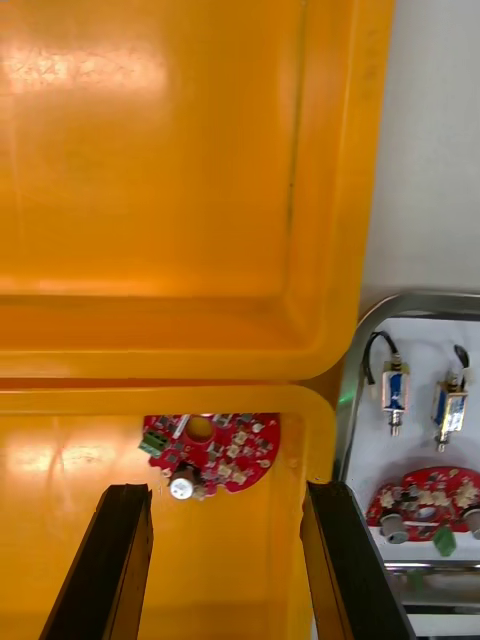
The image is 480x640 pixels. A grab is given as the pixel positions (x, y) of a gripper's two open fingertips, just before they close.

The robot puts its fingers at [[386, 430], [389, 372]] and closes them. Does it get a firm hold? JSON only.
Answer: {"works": false, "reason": "finger_hits_object"}

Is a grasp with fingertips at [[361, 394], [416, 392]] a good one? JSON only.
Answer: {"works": true}

